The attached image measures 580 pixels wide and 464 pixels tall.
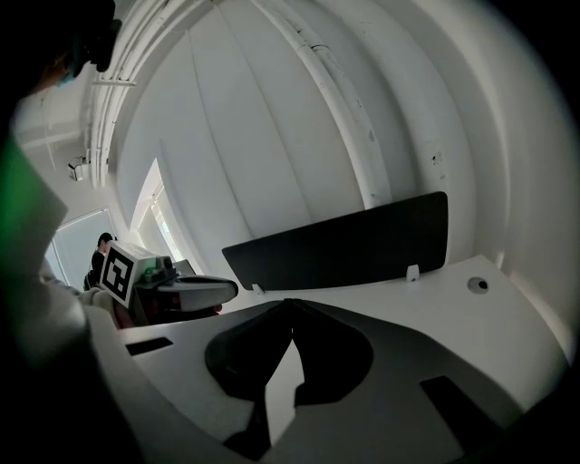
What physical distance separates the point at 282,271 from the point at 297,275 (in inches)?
2.36

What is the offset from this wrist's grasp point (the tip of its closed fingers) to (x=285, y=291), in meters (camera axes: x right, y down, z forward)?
(-0.022, 0.197, 0.436)

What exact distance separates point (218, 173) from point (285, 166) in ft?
1.10

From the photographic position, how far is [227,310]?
558mm

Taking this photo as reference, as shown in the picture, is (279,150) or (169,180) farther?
(169,180)

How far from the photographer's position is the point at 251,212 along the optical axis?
1.935ft

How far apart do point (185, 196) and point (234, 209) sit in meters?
0.40

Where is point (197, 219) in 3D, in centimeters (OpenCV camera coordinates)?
(-57.2, -7.0, 72.7)

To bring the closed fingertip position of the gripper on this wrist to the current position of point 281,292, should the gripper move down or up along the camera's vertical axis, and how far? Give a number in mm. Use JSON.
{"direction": "down", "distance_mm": 204}

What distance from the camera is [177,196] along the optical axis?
2.378 feet

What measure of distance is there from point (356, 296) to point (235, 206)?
24.13 inches

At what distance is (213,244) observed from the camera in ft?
2.46

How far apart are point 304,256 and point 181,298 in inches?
13.72

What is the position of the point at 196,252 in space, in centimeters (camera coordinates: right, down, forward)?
(-66.6, 14.7, 83.4)

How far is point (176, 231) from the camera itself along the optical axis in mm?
1108

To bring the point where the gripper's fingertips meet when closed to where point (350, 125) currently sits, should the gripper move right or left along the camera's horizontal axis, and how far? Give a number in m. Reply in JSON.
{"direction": "right", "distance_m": 0.157}

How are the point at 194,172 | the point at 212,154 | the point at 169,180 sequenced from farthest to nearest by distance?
the point at 169,180
the point at 194,172
the point at 212,154

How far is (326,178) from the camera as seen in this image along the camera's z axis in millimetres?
448

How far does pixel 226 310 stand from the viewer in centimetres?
56.1

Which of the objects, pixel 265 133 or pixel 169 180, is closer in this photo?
pixel 265 133

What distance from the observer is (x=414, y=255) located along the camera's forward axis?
0.31 metres

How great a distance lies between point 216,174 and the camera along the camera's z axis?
57.9 centimetres

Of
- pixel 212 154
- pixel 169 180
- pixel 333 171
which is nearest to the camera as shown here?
pixel 333 171

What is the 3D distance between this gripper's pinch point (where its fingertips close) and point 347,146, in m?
0.39

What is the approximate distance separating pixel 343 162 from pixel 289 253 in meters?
0.35

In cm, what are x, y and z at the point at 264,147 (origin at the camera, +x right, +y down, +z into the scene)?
(-10.7, -32.3, 47.1)
